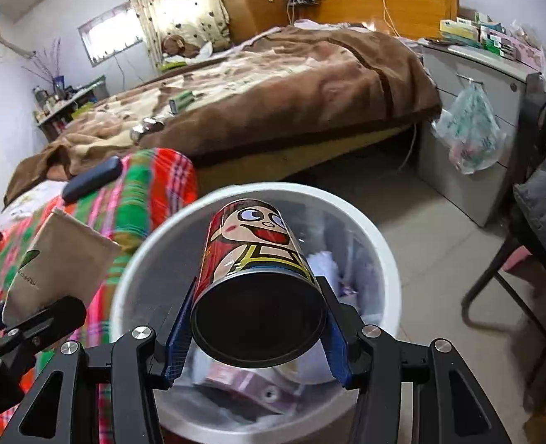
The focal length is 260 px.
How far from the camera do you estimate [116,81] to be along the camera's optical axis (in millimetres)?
1962

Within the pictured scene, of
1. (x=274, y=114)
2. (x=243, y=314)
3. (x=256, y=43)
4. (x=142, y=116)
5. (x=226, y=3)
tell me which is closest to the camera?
(x=243, y=314)

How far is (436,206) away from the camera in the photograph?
79.8 centimetres

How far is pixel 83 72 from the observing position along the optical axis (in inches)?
67.80

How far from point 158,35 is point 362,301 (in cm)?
272.0

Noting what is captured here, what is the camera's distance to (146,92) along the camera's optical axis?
1139 mm

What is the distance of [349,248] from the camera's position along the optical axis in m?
0.227

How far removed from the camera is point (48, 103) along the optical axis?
153.2 centimetres

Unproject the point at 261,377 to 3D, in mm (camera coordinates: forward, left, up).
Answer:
(166, 6, -116)

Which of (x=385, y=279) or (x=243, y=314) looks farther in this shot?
(x=385, y=279)

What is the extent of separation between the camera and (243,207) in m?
0.132

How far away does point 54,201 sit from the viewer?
0.394 meters

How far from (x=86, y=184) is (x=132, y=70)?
8.001ft

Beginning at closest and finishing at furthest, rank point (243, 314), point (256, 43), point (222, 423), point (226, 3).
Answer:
1. point (243, 314)
2. point (222, 423)
3. point (256, 43)
4. point (226, 3)

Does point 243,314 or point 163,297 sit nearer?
point 243,314

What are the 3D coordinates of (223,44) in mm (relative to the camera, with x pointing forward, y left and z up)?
(1996, 439, 1712)

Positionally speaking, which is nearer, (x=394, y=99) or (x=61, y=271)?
(x=61, y=271)

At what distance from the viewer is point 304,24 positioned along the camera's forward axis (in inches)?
52.48

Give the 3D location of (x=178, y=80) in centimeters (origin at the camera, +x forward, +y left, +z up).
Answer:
(120.6, 51.4, 79.5)

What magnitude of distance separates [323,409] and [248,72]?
1130mm

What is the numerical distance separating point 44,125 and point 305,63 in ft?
7.926

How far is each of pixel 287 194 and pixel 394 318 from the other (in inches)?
6.08

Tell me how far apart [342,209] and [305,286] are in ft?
0.484
